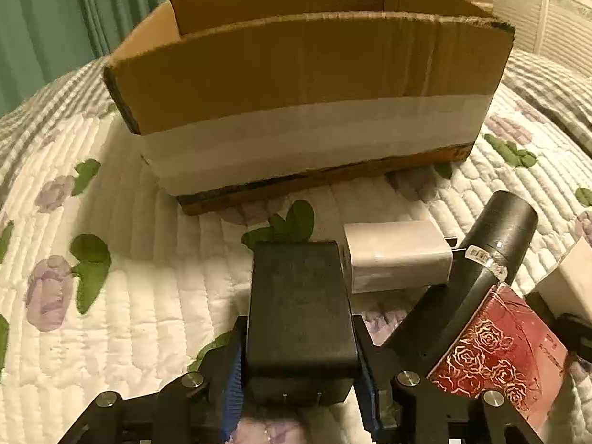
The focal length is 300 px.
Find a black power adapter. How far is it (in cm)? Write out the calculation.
Location: (300, 305)
Edge pixels: (247, 324), (352, 324)
Apparent span = 352 - 247 = 105 px
Physical span: about 3.6 cm
Distance = focal length * physical span / apparent span = 300 * 3.6 / 105 = 10.3 cm
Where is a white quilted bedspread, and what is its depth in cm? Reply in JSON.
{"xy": [142, 305], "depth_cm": 13.7}
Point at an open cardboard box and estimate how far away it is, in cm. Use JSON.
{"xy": [310, 66], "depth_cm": 10.7}
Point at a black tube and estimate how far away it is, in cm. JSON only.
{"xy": [487, 276], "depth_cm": 13.2}
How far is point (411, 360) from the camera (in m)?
0.122
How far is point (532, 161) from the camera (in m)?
0.177
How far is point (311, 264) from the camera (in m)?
0.119
